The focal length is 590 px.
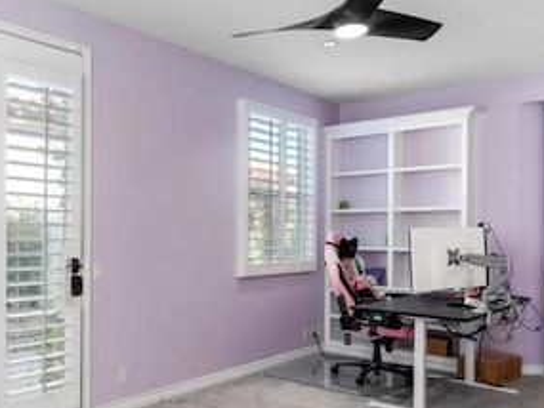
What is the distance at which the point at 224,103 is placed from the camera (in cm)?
507

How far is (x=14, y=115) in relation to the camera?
322cm

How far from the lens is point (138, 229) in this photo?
162 inches

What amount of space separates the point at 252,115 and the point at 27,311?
2.88 metres

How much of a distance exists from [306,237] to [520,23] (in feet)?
8.55

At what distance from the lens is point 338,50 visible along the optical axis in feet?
15.9

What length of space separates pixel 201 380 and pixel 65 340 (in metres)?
1.48

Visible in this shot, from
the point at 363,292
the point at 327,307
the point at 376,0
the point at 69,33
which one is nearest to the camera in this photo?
the point at 376,0

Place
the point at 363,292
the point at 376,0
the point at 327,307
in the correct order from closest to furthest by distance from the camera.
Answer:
the point at 376,0, the point at 363,292, the point at 327,307

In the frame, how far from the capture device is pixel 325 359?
5877 millimetres

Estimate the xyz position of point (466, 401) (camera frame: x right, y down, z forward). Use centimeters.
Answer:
(139, 147, 470)

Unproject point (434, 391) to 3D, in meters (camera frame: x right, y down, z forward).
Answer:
(1.22, 1.48, 4.92)

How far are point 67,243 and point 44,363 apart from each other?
0.75 metres

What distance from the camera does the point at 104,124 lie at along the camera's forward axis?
3851 millimetres

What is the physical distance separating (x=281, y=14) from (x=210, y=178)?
4.72ft

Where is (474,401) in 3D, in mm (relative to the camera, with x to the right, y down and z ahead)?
(1438, 1470, 4706)

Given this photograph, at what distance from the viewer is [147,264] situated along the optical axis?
165 inches

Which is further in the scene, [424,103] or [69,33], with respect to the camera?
[424,103]

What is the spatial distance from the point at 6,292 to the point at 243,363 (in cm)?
255

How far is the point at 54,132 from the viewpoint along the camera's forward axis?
3.45 meters

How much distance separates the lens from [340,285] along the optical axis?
4839 millimetres

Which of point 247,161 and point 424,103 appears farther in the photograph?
point 424,103

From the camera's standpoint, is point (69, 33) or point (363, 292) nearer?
point (69, 33)
